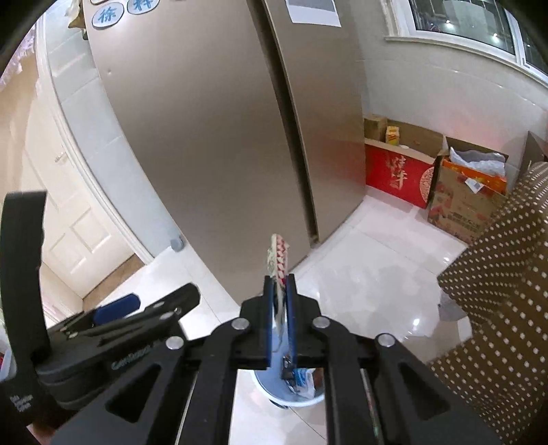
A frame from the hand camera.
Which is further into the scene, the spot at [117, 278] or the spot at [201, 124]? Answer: The spot at [117, 278]
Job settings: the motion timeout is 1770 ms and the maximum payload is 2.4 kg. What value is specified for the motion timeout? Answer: The motion timeout is specified as 1770 ms.
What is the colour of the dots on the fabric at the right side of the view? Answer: White or cream.
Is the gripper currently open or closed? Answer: It appears closed.
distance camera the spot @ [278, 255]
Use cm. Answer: 13.3 cm
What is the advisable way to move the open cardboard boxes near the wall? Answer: Support them from underneath, keeping them upright.
